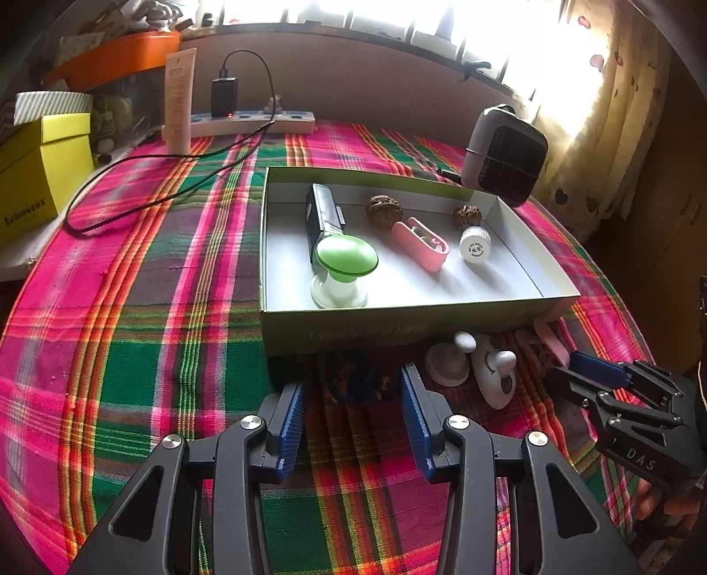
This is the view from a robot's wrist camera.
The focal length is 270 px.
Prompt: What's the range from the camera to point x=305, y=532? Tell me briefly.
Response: Looking through the camera, point x=305, y=532 is about 8.0 cm away.

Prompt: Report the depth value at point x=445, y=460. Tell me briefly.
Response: Measured from the camera, point x=445, y=460 is 6.6 cm away.

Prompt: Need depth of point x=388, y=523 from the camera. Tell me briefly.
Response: Point x=388, y=523 appears at a camera distance of 8.8 cm.

